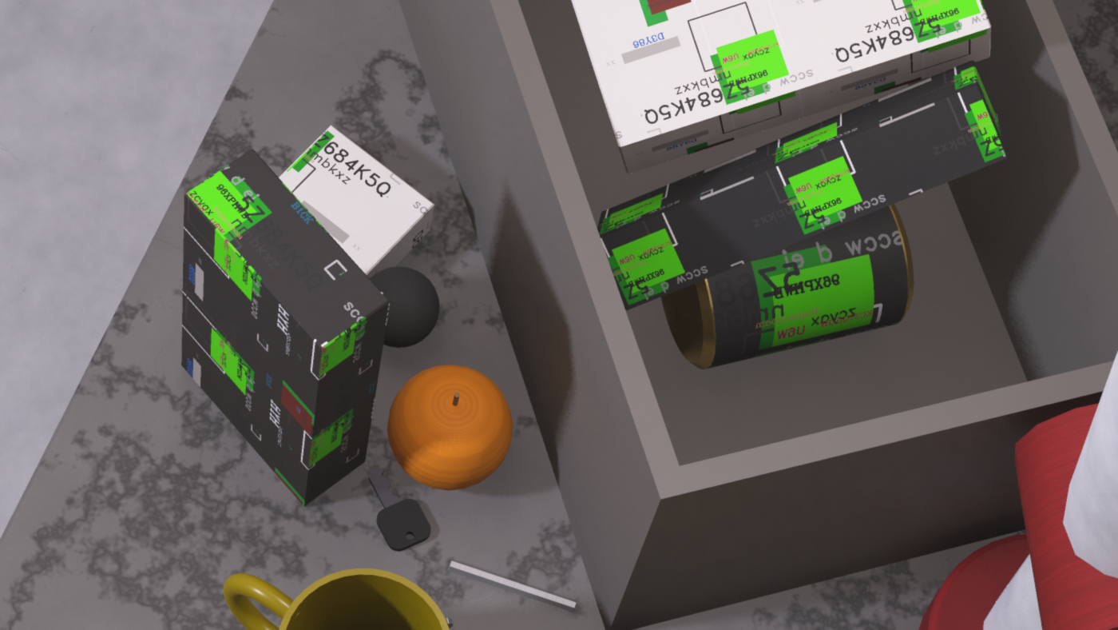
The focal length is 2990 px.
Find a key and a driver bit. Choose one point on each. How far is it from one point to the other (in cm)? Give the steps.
Key: pixel (398, 516), depth ≈ 143.4 cm
Driver bit: pixel (512, 586), depth ≈ 142.4 cm
Offset across the image ≈ 6.4 cm
Depth offset = 143.4 − 142.4 = 1.0 cm
Total distance = √(offset across the image² + depth offset²) = √(6.4² + 1.0²) = 6.5 cm
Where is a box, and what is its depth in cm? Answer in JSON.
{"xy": [279, 326], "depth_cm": 130.3}
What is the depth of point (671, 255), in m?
1.388
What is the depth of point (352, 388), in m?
1.346
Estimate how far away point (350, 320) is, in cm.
128.4
